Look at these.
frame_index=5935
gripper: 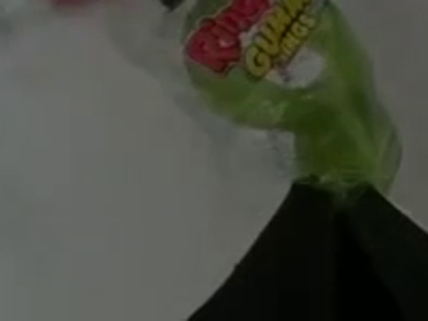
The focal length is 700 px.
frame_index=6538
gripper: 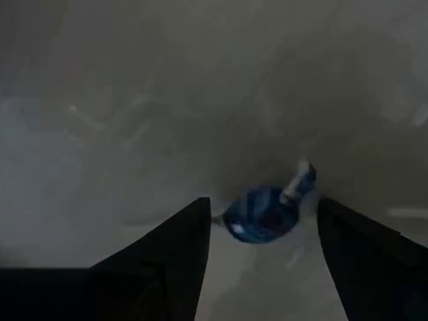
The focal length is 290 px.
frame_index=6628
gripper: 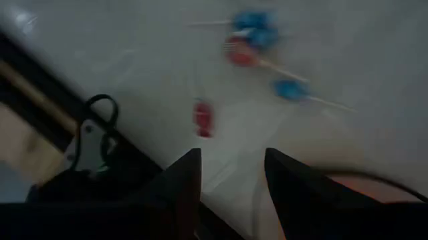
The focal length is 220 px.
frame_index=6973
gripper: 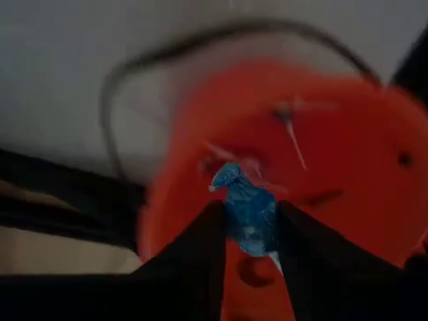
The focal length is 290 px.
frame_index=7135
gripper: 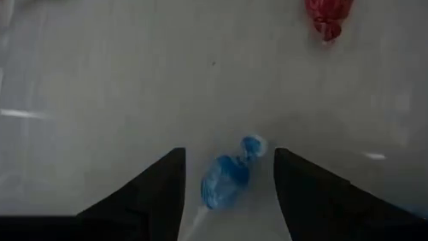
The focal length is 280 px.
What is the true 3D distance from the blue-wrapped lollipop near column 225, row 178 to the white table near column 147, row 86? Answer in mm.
71 millimetres.
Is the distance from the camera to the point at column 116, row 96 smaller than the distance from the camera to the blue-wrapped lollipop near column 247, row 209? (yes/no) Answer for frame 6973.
No.
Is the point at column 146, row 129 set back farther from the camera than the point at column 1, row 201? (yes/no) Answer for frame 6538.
No.
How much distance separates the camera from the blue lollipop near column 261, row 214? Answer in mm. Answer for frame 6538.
105 millimetres.
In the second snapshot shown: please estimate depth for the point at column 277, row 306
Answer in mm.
129 millimetres.
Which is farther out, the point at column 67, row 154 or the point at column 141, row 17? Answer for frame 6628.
The point at column 67, row 154.
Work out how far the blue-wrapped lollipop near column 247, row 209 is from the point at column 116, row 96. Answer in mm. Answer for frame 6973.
193 millimetres.
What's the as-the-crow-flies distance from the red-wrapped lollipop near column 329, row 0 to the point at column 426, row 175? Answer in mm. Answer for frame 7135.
87 millimetres.
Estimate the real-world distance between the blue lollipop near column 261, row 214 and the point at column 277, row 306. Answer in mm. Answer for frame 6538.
54 millimetres.
